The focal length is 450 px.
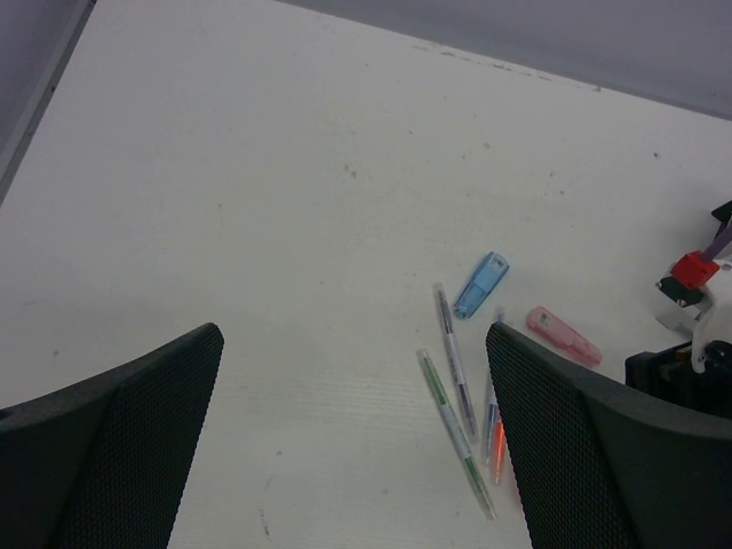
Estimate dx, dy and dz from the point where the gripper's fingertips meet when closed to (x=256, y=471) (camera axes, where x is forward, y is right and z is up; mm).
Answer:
(200, -83, -128)

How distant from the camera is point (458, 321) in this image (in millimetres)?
442

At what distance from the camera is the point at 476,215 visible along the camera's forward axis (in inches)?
19.67

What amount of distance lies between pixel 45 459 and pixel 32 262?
38.2cm

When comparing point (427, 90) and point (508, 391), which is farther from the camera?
point (427, 90)

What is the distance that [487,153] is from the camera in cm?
54.1

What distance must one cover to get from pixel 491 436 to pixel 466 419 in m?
0.027

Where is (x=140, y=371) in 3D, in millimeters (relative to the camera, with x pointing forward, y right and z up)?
(101, -53, -21)

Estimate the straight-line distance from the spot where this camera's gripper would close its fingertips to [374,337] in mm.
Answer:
268

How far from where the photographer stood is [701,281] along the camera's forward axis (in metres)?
0.294

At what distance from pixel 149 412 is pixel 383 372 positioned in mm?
312

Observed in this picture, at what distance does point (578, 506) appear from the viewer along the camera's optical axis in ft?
0.282

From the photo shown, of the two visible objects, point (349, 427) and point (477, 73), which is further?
point (477, 73)

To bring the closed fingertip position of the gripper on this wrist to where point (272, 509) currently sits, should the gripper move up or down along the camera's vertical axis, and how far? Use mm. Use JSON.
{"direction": "down", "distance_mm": 154}

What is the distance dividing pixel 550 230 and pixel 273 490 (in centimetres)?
39.9

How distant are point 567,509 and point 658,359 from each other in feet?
0.875

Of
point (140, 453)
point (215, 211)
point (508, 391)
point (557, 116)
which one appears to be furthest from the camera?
point (557, 116)

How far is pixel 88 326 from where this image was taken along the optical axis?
0.360 meters

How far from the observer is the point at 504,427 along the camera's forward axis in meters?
0.131

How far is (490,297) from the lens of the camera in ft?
1.513

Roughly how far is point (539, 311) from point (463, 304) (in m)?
0.085

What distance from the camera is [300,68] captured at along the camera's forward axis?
524 mm

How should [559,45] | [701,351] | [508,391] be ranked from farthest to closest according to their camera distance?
1. [559,45]
2. [701,351]
3. [508,391]

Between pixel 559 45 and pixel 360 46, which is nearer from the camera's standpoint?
pixel 360 46

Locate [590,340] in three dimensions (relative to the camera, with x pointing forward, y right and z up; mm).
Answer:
(472, 231, -66)

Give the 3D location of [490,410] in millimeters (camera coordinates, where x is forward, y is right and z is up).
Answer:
(411, 108, -122)

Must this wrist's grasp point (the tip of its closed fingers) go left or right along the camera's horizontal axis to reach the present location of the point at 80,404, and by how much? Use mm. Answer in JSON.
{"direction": "left", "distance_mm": 47}
